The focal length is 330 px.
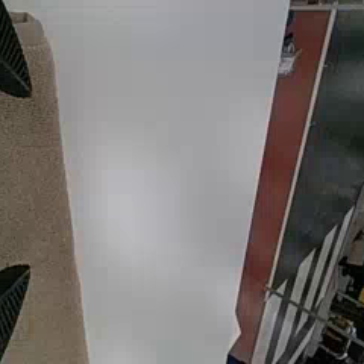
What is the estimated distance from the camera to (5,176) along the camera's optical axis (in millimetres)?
232

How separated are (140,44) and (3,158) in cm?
15.7

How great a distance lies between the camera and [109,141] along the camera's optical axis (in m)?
0.308

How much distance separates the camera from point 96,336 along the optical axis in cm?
39.2

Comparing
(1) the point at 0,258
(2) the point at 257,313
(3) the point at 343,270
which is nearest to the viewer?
(1) the point at 0,258

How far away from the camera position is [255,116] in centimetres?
50.4

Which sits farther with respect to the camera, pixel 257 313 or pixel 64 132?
pixel 257 313

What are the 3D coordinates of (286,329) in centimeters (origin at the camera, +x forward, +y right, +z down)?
(487.1, 150.7, 216.0)

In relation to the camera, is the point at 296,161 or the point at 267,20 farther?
the point at 296,161

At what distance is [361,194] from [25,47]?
6395 mm

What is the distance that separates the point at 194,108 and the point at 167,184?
0.314 ft

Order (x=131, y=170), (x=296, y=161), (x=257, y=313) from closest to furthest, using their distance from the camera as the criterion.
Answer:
(x=131, y=170)
(x=296, y=161)
(x=257, y=313)

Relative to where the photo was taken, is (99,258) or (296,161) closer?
(99,258)

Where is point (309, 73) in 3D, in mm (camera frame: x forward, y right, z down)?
(2633, 1004, -854)

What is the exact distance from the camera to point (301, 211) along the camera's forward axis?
3.547 metres

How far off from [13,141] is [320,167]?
3.692m

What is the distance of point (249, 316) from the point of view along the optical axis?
11.595ft

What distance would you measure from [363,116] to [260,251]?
2346 millimetres

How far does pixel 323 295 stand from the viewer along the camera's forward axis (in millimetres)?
6152

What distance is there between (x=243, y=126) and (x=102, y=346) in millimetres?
355

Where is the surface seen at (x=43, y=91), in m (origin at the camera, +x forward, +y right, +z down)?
(0.232, -0.101, -0.066)

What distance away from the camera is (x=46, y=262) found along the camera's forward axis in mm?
278

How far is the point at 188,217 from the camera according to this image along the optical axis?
0.458 m
